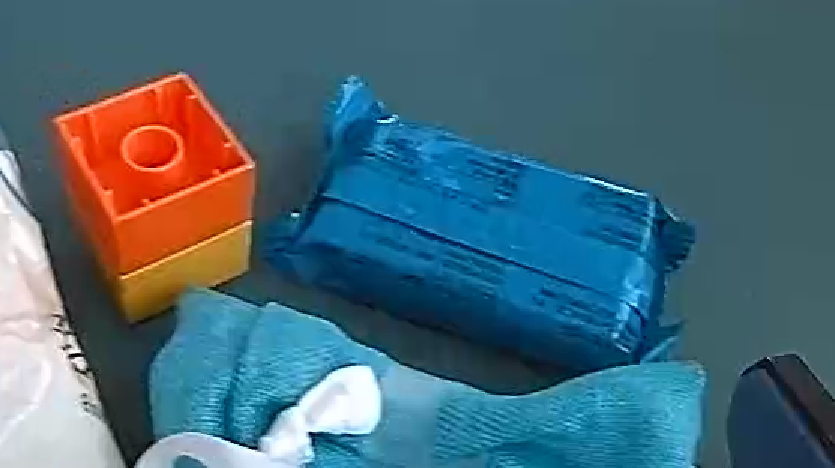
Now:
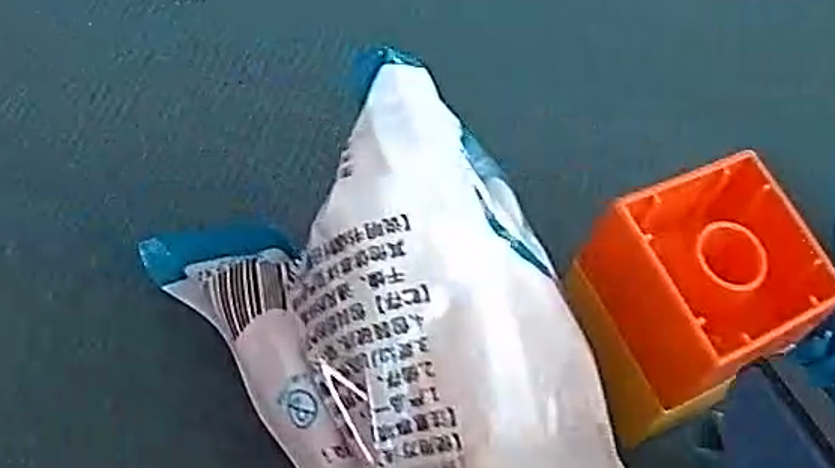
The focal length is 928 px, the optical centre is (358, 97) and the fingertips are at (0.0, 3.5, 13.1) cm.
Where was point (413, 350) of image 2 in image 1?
out of view
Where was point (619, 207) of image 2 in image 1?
[58, 124]
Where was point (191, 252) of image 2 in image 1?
out of view
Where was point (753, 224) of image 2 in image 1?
[174, 124]
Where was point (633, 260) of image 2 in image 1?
[70, 160]
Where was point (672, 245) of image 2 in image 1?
[104, 146]
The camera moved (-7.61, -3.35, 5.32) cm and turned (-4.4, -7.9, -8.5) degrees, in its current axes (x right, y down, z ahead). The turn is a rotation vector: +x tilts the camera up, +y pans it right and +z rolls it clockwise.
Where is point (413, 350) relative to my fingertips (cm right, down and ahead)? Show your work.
Match in image 1: out of view, so can't triangulate
Depth by eye ≈ 11.5 cm
Right of the camera = (x − centre x) × depth / focal length = (413 − 358) × 11.5 / 928 = 0.7 cm
Down from the camera = (y − centre y) × depth / focal length = (350 − 97) × 11.5 / 928 = 3.1 cm
Offset = (right, down, depth) − fingertips = (0.7, 3.1, 11.5) − (0.0, 3.5, 13.1) = (0.7, -0.4, -1.6) cm
Between the fingers? yes
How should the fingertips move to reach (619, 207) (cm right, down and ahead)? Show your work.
Match in image 1: (58, 124)
Lens distortion: small
With the camera's turn undone = (58, 124) rotated by (4.4, 7.9, 8.5) degrees = (198, 19)
Disparity in x = 198 − 619 = -421 px
Pixels from centre = 198 − 358 = -160 px
Depth = (focal length × move right − pixels from centre × move ahead) / disparity = (928 × (-7.61) − (-160) × 5.32) / (-421) = (-7062.08 − (-851.2)) / (-421) = -6210.88 / (-421) = 14.8 cm
Right of the camera = (x − centre x) × depth / focal length = (619 − 358) × 14.8 / 928 = 4.2 cm
Down from the camera = (y − centre y) × depth / focal length = (207 − 97) × 14.8 / 928 = 1.8 cm
Offset = (right, down, depth) − fingertips = (4.2, 1.8, 14.8) − (0.0, 3.5, 13.1) = (4.2, -1.7, 1.7) cm
Between the fingers? no
